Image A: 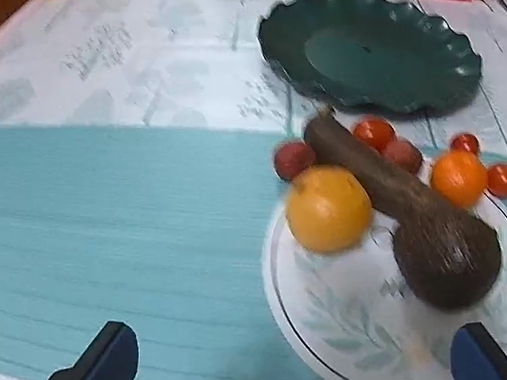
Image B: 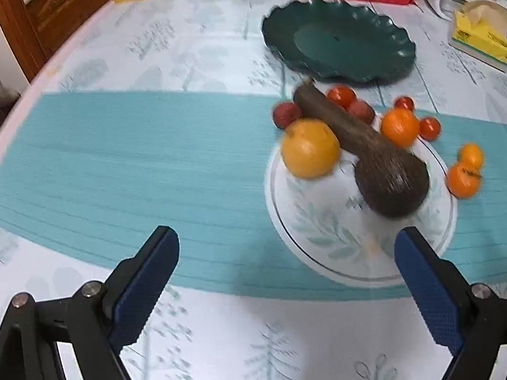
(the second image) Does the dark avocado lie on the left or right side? Right.
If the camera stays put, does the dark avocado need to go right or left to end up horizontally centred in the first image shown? Left.
